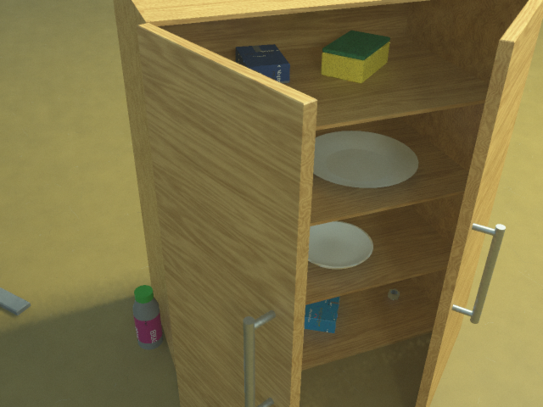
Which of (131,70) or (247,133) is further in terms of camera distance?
(131,70)

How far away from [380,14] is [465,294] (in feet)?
1.561

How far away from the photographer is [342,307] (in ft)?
3.566

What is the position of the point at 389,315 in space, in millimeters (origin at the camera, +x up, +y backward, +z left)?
(-204, -1070, -213)

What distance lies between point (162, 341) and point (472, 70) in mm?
667

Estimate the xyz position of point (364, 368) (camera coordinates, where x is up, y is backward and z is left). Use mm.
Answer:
(-273, -975, -153)

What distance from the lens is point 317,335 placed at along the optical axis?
40.48 inches

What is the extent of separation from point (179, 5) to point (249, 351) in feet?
1.218

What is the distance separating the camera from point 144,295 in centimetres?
95.0

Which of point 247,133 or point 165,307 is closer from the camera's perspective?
point 247,133

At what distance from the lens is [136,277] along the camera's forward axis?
1157 mm

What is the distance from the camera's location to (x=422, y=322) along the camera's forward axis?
1057mm

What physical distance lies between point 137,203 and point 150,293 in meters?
0.459

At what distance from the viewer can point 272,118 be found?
46.1 centimetres

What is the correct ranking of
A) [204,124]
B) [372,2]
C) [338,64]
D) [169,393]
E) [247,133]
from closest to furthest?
[247,133] → [204,124] → [372,2] → [338,64] → [169,393]

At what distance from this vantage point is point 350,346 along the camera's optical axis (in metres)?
1.008

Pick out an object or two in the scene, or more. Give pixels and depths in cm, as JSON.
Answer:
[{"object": "box", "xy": [265, 61], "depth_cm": 83.0}, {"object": "bottle", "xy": [147, 318], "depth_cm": 96.3}]

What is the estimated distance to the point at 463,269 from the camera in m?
0.754
